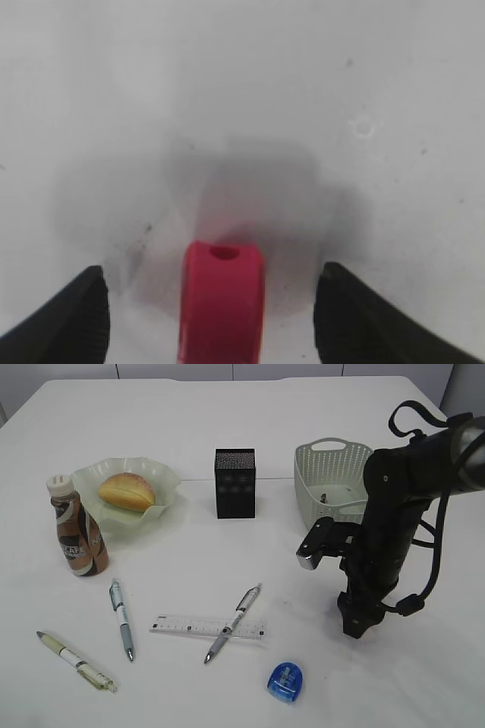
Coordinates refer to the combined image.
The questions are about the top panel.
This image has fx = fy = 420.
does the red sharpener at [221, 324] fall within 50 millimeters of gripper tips yes
